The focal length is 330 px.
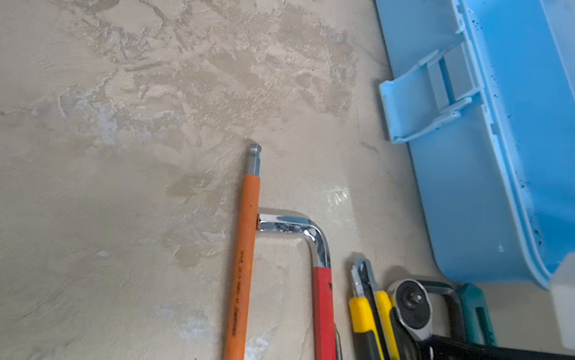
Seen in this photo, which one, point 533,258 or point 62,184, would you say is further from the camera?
point 533,258

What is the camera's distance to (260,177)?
219 mm

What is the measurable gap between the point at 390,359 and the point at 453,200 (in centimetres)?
11.2

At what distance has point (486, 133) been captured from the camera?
22.3cm

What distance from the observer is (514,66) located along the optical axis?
0.354 m

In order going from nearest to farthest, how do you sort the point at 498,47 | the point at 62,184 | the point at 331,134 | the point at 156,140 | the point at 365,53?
1. the point at 62,184
2. the point at 156,140
3. the point at 331,134
4. the point at 365,53
5. the point at 498,47

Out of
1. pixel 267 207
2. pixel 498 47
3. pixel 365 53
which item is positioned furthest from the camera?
pixel 498 47

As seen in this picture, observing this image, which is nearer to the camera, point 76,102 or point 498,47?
point 76,102

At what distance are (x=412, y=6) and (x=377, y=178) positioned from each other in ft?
0.434

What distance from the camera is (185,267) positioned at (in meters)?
0.182

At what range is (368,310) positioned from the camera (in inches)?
8.42

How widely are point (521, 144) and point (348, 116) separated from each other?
196 millimetres

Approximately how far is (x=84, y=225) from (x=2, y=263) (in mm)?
38

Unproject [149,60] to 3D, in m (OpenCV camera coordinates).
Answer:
(-0.088, -0.070, 0.208)

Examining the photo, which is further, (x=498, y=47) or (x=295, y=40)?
(x=498, y=47)

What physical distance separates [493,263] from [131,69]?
0.842ft

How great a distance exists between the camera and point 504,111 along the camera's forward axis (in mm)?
360

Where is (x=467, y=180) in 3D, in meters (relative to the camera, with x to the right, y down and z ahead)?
(0.121, 0.001, 0.238)

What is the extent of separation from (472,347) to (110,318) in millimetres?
210

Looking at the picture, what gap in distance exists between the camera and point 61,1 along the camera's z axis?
0.635ft

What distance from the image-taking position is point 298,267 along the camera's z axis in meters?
0.213

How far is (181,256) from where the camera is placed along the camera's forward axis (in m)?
0.183

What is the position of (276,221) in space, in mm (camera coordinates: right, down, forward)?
(-8, 24, 205)
